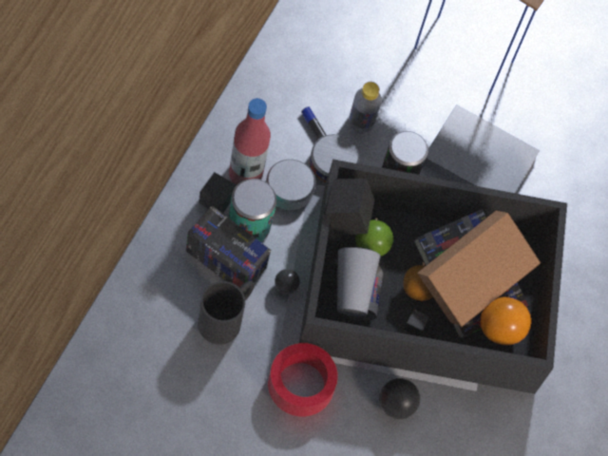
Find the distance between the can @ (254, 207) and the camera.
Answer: 2.62 m
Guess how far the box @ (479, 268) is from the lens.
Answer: 2.58 m
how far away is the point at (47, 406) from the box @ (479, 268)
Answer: 0.72 m
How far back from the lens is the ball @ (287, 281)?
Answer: 2.65 m
